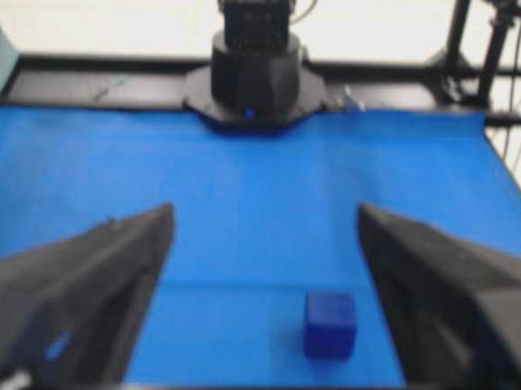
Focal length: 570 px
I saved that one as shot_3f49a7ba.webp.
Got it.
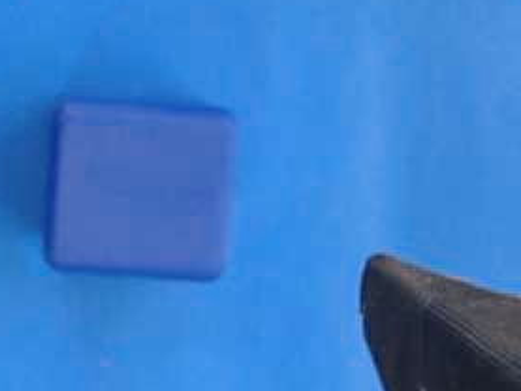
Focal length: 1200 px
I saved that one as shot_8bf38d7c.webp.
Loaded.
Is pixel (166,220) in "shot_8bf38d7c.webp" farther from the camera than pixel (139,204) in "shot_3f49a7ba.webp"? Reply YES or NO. NO.
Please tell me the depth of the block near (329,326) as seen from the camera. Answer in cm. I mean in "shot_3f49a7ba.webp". 44.2
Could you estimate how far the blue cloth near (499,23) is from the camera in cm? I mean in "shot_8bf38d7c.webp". 31.3
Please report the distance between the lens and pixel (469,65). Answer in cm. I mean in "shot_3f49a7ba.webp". 91.4
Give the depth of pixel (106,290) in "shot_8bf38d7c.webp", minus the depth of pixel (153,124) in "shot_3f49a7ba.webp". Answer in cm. -45.6
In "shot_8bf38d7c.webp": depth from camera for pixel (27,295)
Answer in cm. 29.9
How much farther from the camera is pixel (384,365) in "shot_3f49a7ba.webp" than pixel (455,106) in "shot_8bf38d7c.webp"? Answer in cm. 14.7
